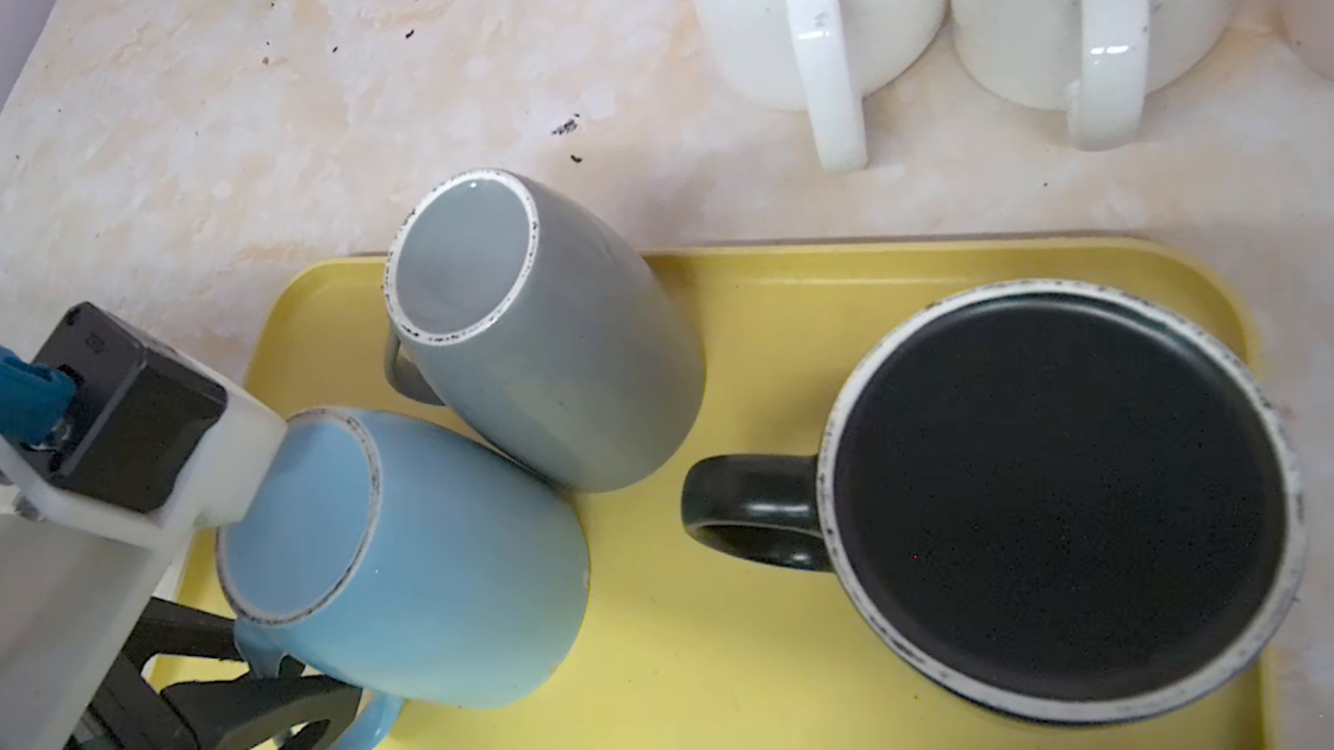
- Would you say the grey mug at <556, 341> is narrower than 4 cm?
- no
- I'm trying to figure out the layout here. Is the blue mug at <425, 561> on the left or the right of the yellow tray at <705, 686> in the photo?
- left
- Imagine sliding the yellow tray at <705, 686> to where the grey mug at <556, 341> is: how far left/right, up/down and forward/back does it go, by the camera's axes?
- left: 4.7 cm, up: 10.3 cm, back: 3.2 cm
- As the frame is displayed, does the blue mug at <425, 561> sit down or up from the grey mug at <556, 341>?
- down
